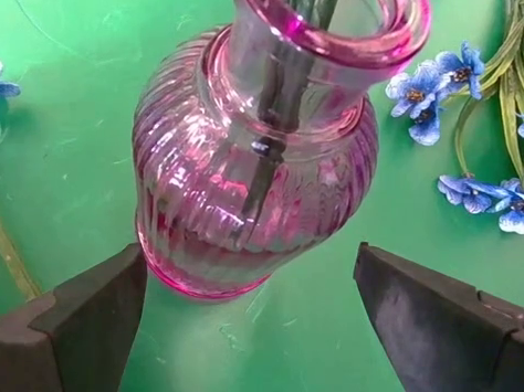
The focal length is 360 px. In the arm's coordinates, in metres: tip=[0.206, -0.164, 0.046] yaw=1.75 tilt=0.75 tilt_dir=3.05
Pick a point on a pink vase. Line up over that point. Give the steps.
Pink vase: at (254, 171)
Where the gripper would land: (255, 260)
Offset right in the picture ~ -0.012 m
Offset up in the picture ~ 0.010 m
Picture right, in the arm's axes = (cos(yaw), sin(yaw)) = (cos(1.75), sin(1.75)) = (-0.178, 0.984)
Picture up, in the arm's axes = (-sin(yaw), cos(yaw)) = (-0.984, -0.178)
Move = offset right * picture right + offset up * picture up = -0.012 * (-0.178, 0.984) + 0.010 * (-0.984, -0.178) = (-0.008, -0.014) m
Goal = tip + move = (0.206, -0.164) + (-0.008, -0.014) = (0.198, -0.178) m
Length of the move = sqrt((-0.008)**2 + (-0.014)**2) = 0.016 m
Lined up before the move (within 0.02 m)? 0.016 < 0.02, so yes
